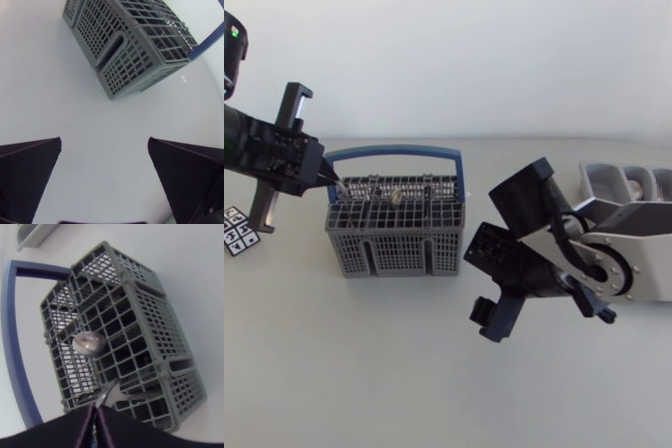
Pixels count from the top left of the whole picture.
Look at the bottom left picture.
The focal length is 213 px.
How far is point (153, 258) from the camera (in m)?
0.305
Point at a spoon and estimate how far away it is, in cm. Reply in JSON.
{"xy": [87, 343], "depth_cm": 21.3}
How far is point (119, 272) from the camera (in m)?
0.205
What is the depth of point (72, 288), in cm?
25.6
